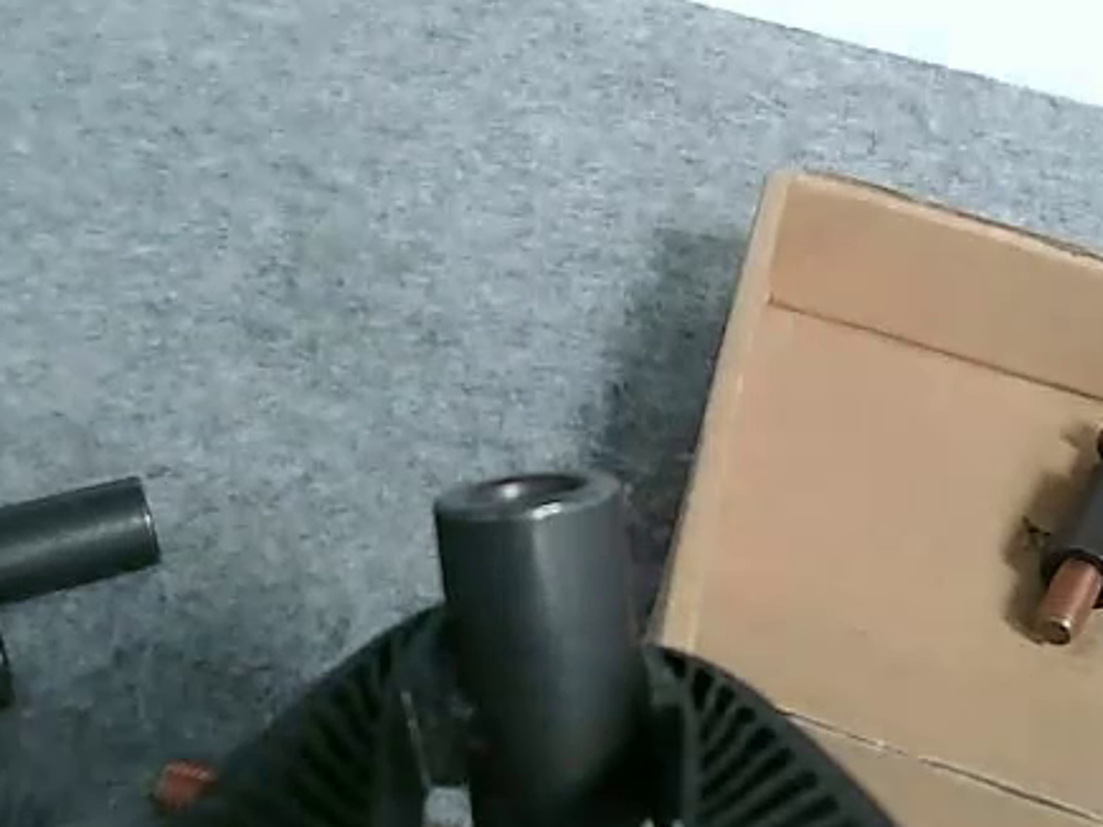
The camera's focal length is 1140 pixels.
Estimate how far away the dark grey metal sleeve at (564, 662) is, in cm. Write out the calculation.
True size ≈ 1.8 cm
Endpoints: (459, 677), (640, 653)
Size in the image = √((640 − 459)² + (677 − 653)²) = 183 px
Depth = focal length × true size / size in the image = 1140 × 1.8 / 183 = 11.2 cm
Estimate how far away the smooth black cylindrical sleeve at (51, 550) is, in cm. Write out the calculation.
True size ≈ 1.6 cm
Endpoints: (39, 500), (60, 586)
Size in the image = √((60 − 39)² + (586 − 500)²) = 89 px
Depth = focal length × true size / size in the image = 1140 × 1.6 / 89 = 20.5 cm
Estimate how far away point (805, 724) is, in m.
0.18
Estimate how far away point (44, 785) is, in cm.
18.9
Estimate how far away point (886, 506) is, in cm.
26.7
